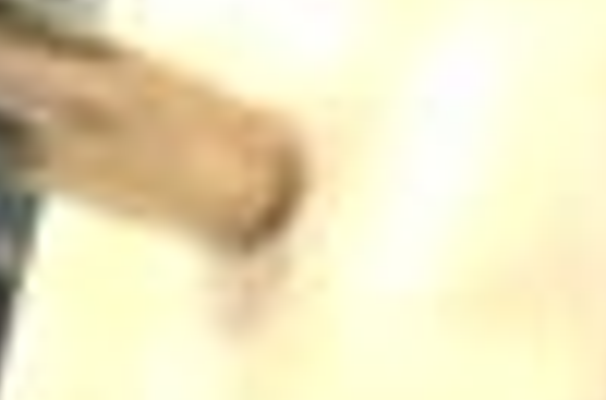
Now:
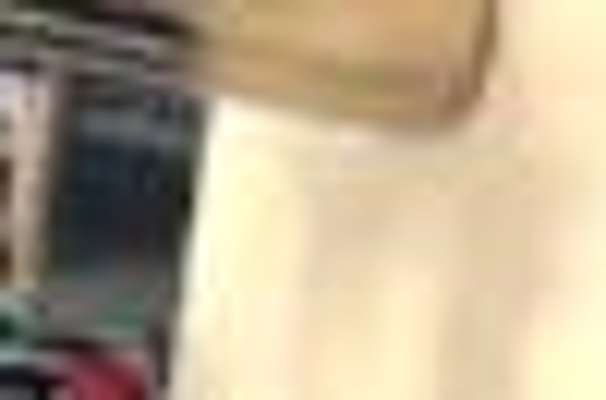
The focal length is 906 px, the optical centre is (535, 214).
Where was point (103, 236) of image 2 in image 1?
out of view
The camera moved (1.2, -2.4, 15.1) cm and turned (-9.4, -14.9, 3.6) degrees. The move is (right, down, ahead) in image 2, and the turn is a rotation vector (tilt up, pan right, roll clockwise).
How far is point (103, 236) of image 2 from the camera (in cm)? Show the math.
In image 1: out of view, so can't triangulate
Estimated depth: about 237.4 cm
